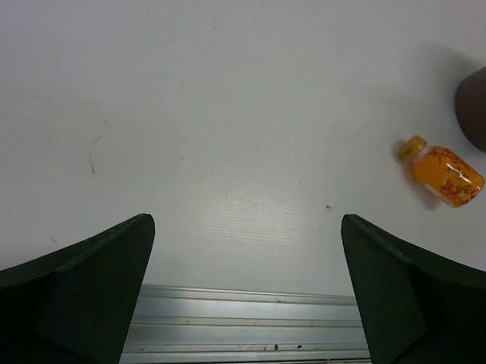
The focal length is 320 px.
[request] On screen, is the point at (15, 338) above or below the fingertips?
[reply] below
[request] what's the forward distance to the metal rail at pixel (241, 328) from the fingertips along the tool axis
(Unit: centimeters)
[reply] about 2 centimetres
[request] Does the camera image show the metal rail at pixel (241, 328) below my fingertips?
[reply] yes
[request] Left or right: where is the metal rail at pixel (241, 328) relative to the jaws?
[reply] left
